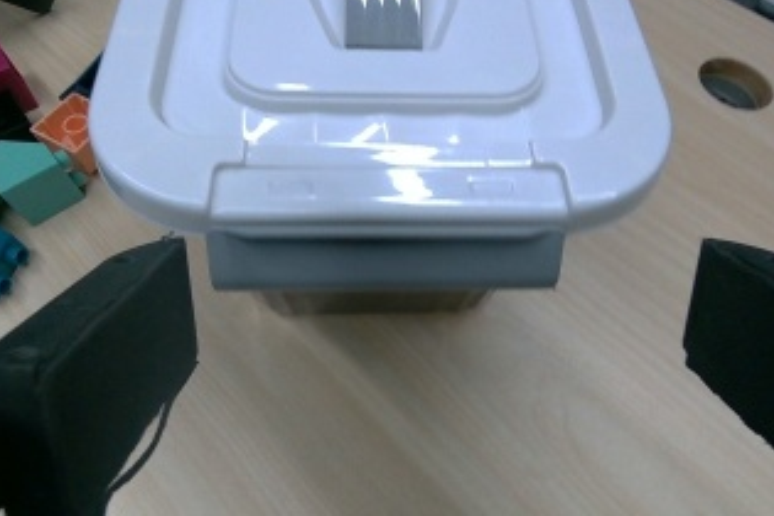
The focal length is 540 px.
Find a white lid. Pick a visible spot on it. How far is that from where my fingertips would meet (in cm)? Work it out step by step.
Where the fingertips would meet: at (434, 252), depth ≈ 11.2 cm
White lid: at (269, 129), depth ≈ 15.4 cm
Ahead = object depth − fingertip depth = 15.4 − 11.2 = 4.2 cm
Right of the fingertips ≈ -4.4 cm
Down from the fingertips ≈ -3.3 cm
Total distance = √(ahead² + right² + down²) = √(4.2² + (-4.4)² + (-3.3)²) = 6.9 cm
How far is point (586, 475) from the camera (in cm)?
23.0
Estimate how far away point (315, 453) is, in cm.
22.9
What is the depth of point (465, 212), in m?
0.137
